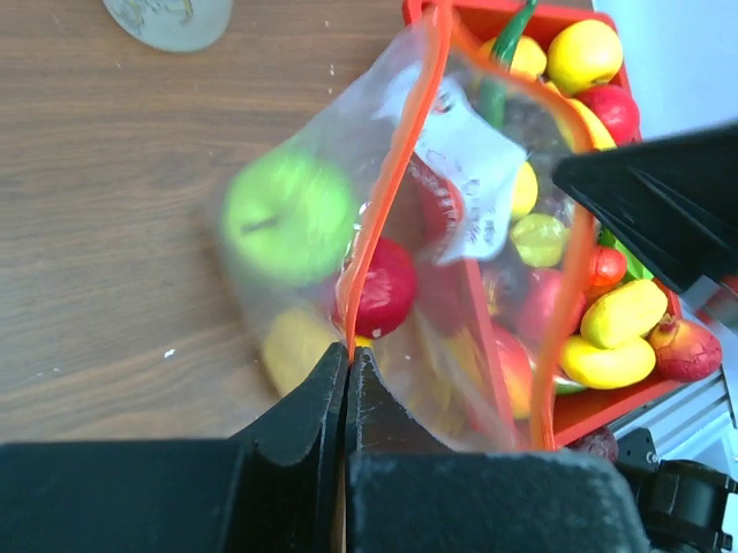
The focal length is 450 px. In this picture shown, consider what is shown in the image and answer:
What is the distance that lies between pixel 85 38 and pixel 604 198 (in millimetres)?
390

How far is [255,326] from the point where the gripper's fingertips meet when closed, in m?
0.238

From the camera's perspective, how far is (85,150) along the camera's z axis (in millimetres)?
337

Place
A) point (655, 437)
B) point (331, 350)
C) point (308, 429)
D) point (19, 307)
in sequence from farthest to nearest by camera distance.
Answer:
point (655, 437) → point (19, 307) → point (331, 350) → point (308, 429)

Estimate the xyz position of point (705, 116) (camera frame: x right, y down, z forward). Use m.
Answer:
(0.449, -0.223, 0.607)

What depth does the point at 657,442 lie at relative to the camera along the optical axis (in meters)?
0.586

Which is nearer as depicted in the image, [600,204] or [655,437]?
[600,204]

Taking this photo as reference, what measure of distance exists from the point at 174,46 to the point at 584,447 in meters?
0.546

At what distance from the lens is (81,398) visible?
31.8 centimetres

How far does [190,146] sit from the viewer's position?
37.1 cm

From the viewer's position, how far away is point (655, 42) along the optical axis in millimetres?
636

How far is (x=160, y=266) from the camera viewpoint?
351 millimetres

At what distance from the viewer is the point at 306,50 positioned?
0.427 m

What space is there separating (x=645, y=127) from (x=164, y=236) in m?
0.688

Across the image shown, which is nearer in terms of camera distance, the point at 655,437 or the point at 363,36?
the point at 363,36

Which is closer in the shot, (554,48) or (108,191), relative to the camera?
(108,191)

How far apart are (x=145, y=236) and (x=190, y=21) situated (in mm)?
168

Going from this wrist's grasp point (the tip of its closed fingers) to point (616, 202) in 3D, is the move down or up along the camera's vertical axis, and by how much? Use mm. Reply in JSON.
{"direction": "up", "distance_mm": 57}

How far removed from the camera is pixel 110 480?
3.2 centimetres

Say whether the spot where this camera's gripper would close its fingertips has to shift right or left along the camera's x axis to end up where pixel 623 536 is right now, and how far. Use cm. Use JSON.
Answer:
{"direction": "right", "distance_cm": 2.6}

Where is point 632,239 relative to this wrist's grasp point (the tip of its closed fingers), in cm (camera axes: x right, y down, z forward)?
(11.3, -4.1, 3.4)

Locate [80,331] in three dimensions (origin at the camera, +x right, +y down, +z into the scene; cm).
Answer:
(-21.5, 3.7, 32.3)

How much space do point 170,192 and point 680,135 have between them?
0.341 m

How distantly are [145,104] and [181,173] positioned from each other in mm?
61

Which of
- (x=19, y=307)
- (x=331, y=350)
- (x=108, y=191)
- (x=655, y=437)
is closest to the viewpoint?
(x=331, y=350)

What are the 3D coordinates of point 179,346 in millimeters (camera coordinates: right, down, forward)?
(-154, 52, 351)

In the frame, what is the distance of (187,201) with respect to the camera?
365 millimetres
